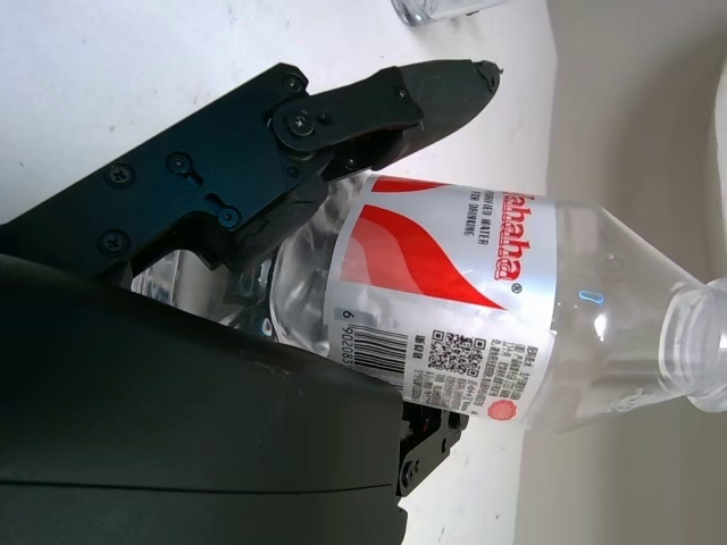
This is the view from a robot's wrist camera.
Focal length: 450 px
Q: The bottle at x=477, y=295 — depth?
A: Approximately 9.1 cm
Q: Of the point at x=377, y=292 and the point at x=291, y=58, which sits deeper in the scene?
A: The point at x=291, y=58
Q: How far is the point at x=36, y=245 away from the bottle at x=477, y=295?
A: Approximately 7.5 cm
